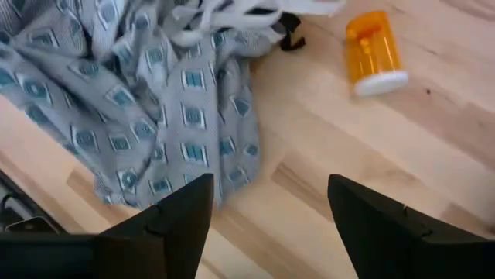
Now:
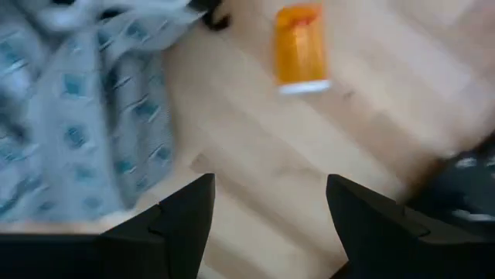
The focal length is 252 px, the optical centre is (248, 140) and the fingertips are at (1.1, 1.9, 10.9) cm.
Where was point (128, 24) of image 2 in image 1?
[234, 34]
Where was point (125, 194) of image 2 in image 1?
[222, 180]
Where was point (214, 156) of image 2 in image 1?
[295, 165]
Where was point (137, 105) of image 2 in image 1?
[236, 97]
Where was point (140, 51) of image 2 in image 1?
[240, 55]
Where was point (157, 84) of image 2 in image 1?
[247, 91]
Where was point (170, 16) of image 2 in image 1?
[260, 34]
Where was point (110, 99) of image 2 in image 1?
[219, 88]
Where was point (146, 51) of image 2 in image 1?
[244, 56]
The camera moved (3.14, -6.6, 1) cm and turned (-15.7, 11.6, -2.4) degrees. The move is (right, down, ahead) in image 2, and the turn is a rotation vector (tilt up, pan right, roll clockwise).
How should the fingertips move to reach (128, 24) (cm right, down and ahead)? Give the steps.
Same point in image 1: (234, 34)
Lens distortion: small
Corrected for the turn = (234, 34) rotated by (15.7, -11.6, 2.4) degrees = (181, -68)
Parallax in y = -68 − 24 = -92 px
Pixels from centre = -68 − 140 = -208 px
Depth = (focal length × move down − pixels from centre × move ahead) ÷ parallax = (252 × (-6.6) − (-208) × 1) ÷ (-92) = (-1663.2 − (-208)) ÷ (-92) = -1455.2 ÷ (-92) = 15.8 cm
Right of the camera = (x − centre x) × depth ÷ focal length = (128 − 248) × 15.8 ÷ 252 = -7.5 cm
Down from the camera = (y − centre y) × depth ÷ focal length = (24 − 140) × 15.8 ÷ 252 = -7.3 cm
Offset = (right, down, depth) − fingertips = (-7.5, -7.3, 15.8) − (1.1, 1.9, 10.9) = (-8.6, -9.2, 4.9) cm
Between the fingers? no
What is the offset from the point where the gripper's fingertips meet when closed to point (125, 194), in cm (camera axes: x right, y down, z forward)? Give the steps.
Same point in image 1: (222, 180)
Lens distortion: small
Corrected for the turn = (222, 180) rotated by (15.7, -11.6, 2.4) degrees = (168, 108)
Parallax in y = 108 − 194 = -86 px
Pixels from centre = 108 − 140 = -32 px
Depth = (focal length × move down − pixels from centre × move ahead) ÷ parallax = (252 × (-6.6) − (-32) × 1) ÷ (-86) = (-1663.2 − (-32)) ÷ (-86) = -1631.2 ÷ (-86) = 19.0 cm
Right of the camera = (x − centre x) × depth ÷ focal length = (125 − 248) × 19.0 ÷ 252 = -9.3 cm
Down from the camera = (y − centre y) × depth ÷ focal length = (194 − 140) × 19.0 ÷ 252 = 4.1 cm
Offset = (right, down, depth) − fingertips = (-9.3, 4.1, 19.0) − (1.1, 1.9, 10.9) = (-10.4, 2.2, 8.1) cm
Between the fingers? no
